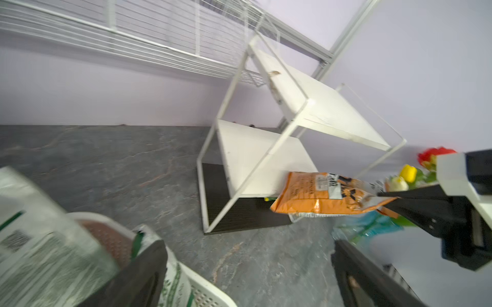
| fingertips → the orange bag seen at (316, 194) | 227 mm |
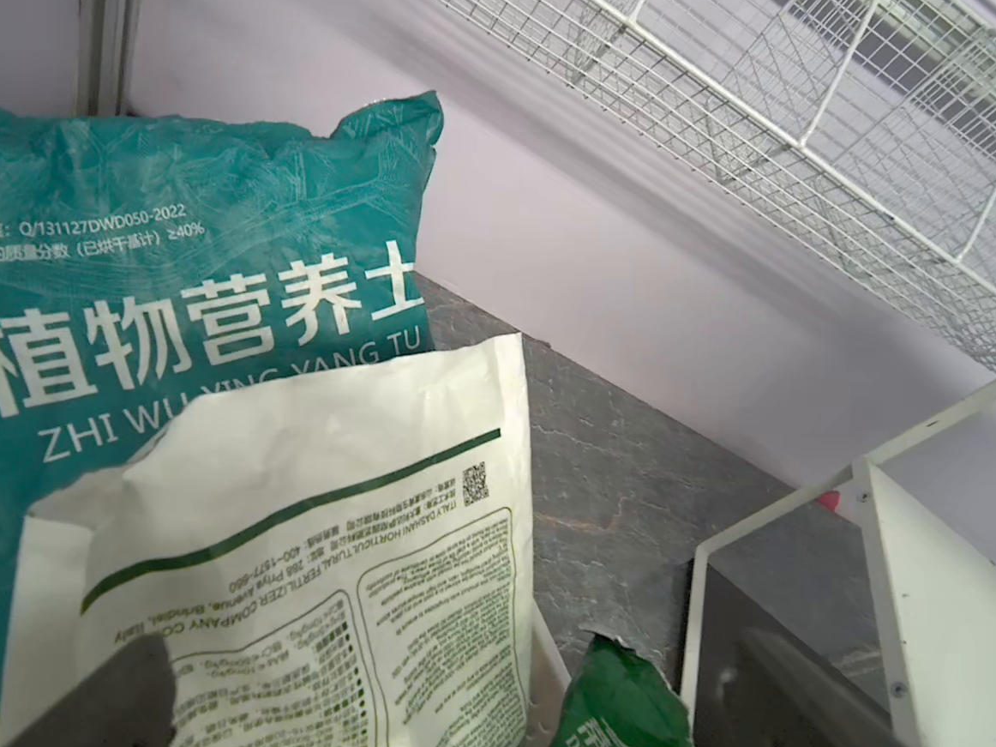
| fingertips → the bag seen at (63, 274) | 165 mm |
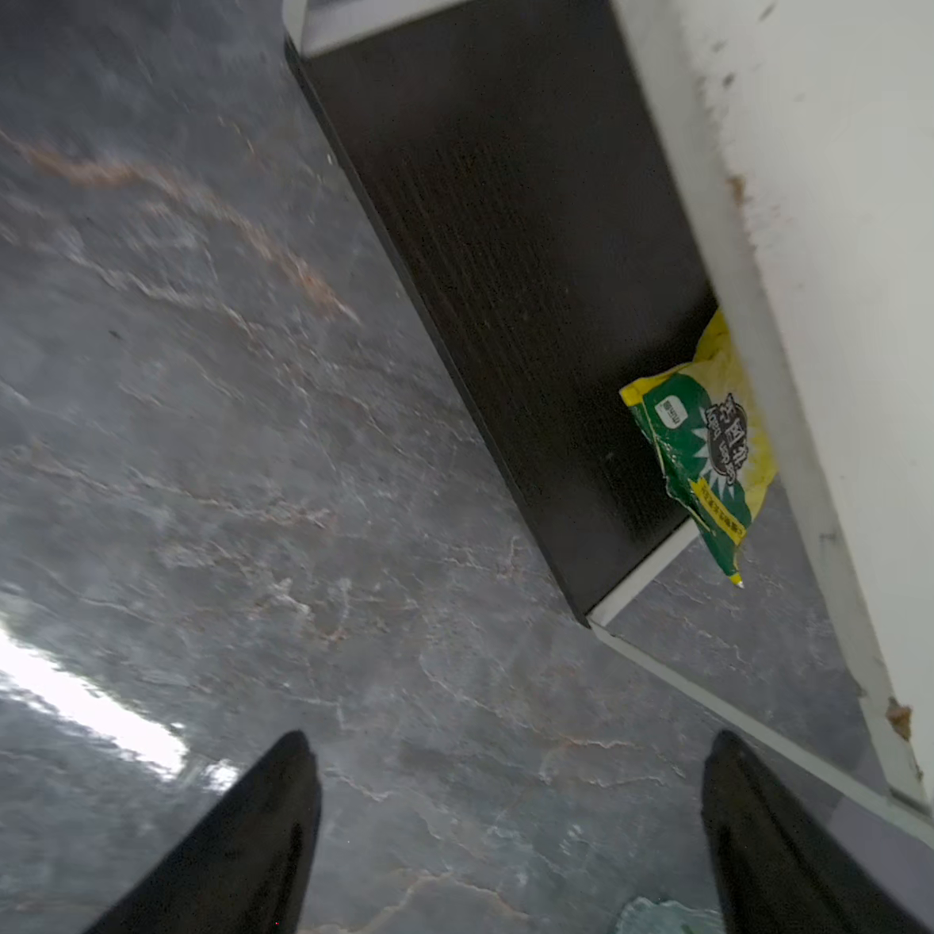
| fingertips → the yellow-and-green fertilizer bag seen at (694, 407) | 214 mm |
